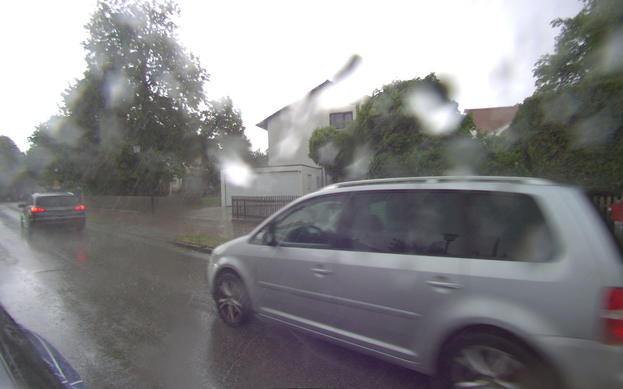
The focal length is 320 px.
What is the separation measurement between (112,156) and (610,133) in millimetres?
25637

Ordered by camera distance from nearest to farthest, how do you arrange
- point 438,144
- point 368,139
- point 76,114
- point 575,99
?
point 575,99, point 438,144, point 368,139, point 76,114

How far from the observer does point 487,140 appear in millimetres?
8366

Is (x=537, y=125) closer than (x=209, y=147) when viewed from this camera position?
Yes

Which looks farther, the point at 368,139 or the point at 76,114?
the point at 76,114

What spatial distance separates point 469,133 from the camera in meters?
9.28

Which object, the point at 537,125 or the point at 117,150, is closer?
the point at 537,125

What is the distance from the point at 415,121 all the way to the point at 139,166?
72.4 ft

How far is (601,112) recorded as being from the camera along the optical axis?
247 inches

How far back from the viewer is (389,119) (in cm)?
910

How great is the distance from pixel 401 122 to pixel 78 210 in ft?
40.3

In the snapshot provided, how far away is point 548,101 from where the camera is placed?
22.0 feet

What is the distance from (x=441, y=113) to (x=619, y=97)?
3732mm

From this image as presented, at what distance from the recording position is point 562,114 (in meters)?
6.61

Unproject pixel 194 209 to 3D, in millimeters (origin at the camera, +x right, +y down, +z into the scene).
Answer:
(-7735, 1077, 22309)

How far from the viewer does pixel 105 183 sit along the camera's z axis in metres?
26.9

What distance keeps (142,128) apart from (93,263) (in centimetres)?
1791

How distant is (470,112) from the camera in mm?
9492

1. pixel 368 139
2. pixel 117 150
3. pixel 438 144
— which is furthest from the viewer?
pixel 117 150

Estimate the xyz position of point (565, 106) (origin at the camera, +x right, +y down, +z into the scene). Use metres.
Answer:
(5.25, -1.72, 6.58)

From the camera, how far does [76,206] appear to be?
12.5 meters

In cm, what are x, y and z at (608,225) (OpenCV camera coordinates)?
(164, 17, 176)

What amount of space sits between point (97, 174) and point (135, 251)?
21076mm
